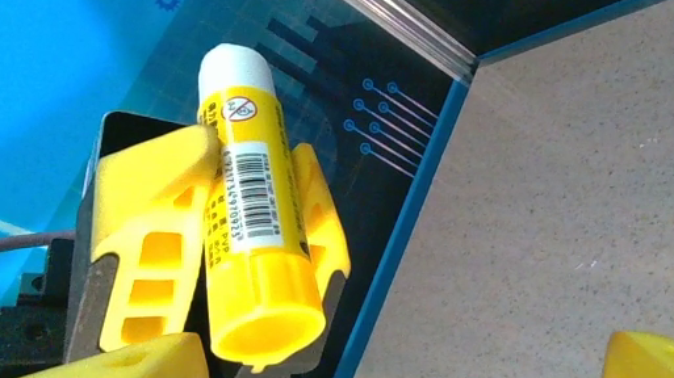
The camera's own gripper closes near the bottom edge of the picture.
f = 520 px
Input: how far do the fingers have to go forward to get to the yellow glue stick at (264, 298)
In mm, please. Leave out the unit.
Output: 16
Input: For the yellow glue stick, what's the left/right correction for the gripper? In mm, please. Leave out the unit. Use signs: + is right.
Output: -29
